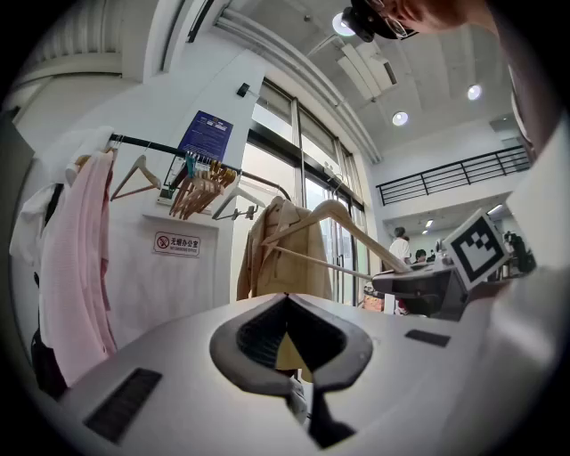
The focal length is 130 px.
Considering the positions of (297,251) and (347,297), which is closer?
(297,251)

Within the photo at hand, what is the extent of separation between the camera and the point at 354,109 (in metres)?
3.207

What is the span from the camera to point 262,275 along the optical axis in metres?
0.545

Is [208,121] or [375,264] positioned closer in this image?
[208,121]

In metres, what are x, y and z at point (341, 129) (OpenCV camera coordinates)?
(1.709, -2.982, 3.388)

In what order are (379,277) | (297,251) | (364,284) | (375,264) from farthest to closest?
(375,264), (364,284), (297,251), (379,277)

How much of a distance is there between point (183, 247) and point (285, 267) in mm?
567

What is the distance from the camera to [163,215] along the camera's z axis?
1.865ft

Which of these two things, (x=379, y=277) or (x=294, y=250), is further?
(x=294, y=250)

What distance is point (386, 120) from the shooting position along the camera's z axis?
331.4 centimetres

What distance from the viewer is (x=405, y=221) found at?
365.5 cm

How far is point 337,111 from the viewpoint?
10.088 feet

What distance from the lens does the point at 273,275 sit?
0.531 m

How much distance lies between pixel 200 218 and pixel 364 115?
5548mm

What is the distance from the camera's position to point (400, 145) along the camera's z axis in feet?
11.856

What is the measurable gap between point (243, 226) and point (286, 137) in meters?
1.957

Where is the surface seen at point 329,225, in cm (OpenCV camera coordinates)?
(72.1, -2.6, 215.4)

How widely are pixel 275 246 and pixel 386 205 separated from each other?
4956mm

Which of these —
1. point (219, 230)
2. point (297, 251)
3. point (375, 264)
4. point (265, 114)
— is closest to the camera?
point (297, 251)

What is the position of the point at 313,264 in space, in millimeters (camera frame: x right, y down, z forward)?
(89, 121, 419)

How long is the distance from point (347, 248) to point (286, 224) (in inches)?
84.43

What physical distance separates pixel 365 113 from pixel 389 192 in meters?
2.842

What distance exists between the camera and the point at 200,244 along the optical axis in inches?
27.09
